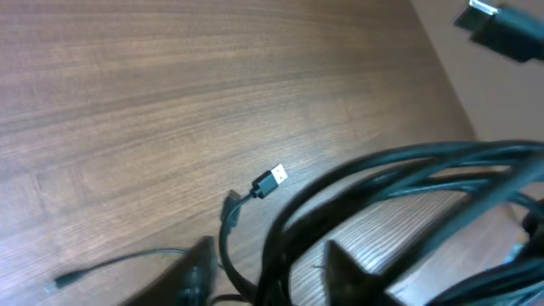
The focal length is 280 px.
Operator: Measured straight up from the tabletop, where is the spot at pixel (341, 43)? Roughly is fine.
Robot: It's 0 millimetres up.
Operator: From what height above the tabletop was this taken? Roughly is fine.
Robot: The camera is at 354 millimetres.
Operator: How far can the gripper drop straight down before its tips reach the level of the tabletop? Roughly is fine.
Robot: The drop is 265 millimetres.
